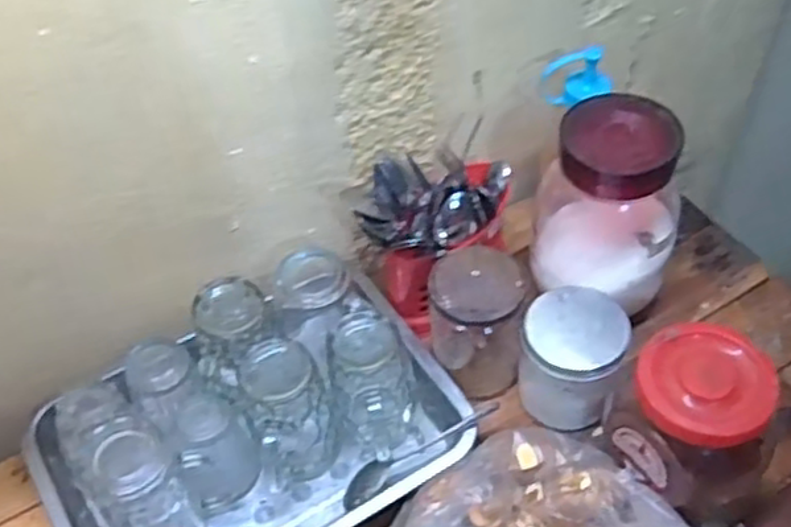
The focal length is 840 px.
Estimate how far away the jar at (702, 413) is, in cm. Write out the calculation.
Endpoints: (746, 336), (669, 504)
Real size ≈ 15.0 cm
Size in pixels = √((746 − 669)² + (504 − 336)²) = 185 px
Depth = focal length × real size / size in pixels = 840 × 15.0 / 185 = 68.1 cm
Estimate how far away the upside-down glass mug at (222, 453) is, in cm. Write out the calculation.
Endpoints: (188, 398), (240, 501)
Real size ≈ 9.7 cm
Size in pixels = √((240 − 188)² + (501 − 398)²) = 115 px
Depth = focal length × real size / size in pixels = 840 × 9.7 / 115 = 70.9 cm
